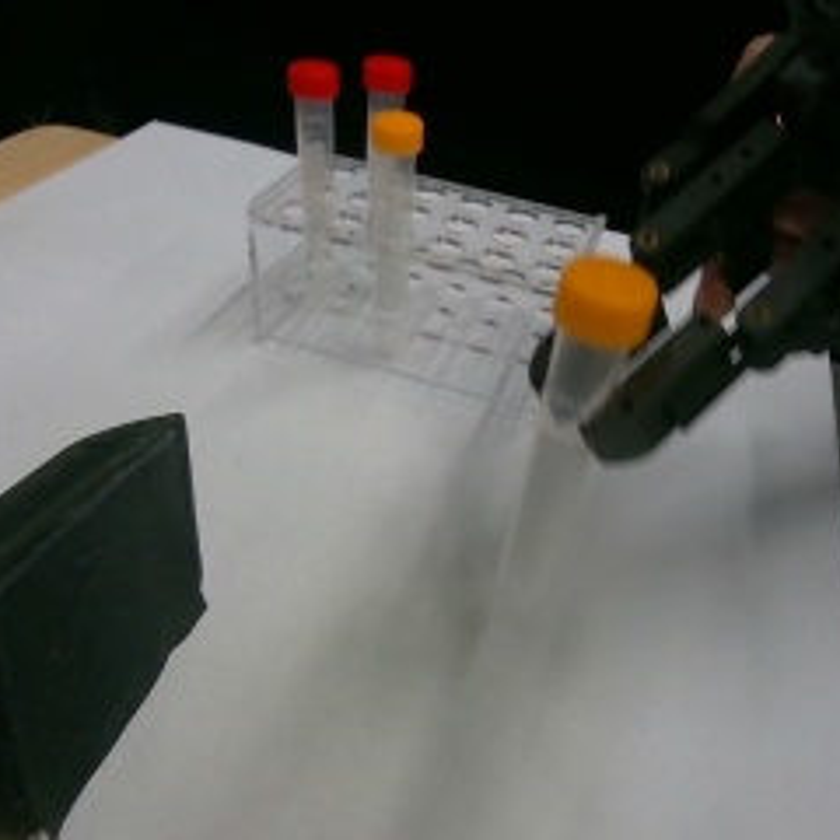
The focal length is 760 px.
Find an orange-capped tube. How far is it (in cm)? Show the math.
Position in the image: (593, 344)
Edge pixels: (575, 422), (616, 259)
Size in pixels = sqrt((616 - 575)^2 + (422 - 259)^2) = 168 px
Actual size: about 3.9 cm
Distance from the camera = focal length * actual size / size in pixels = 760 * 3.9 / 168 = 17.6 cm
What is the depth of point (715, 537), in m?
0.320
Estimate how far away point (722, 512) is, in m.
0.333
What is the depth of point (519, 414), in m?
0.365
